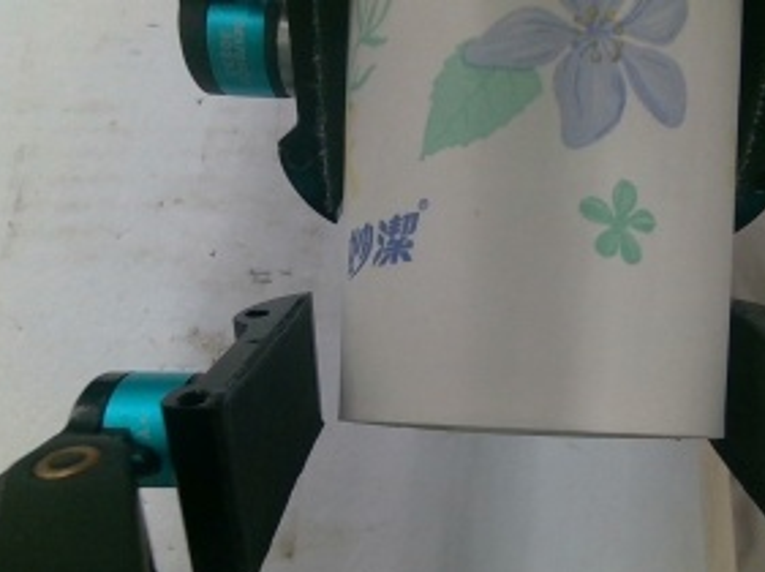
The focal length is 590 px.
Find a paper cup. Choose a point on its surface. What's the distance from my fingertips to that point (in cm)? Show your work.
Where the fingertips would meet: at (508, 365), depth ≈ 11.4 cm
Paper cup: at (543, 118), depth ≈ 5.7 cm
Forward = object depth - fingertip depth = 5.7 - 11.4 = -5.7 cm
Right of the fingertips ≈ -0.1 cm
Down from the fingertips ≈ -2.7 cm
Distance = √(forward² + right² + down²) = √((-5.7)² + (-0.1)² + (-2.7)²) = 6.3 cm
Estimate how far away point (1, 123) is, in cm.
23.7
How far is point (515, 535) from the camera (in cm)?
20.0
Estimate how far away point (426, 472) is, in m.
0.20
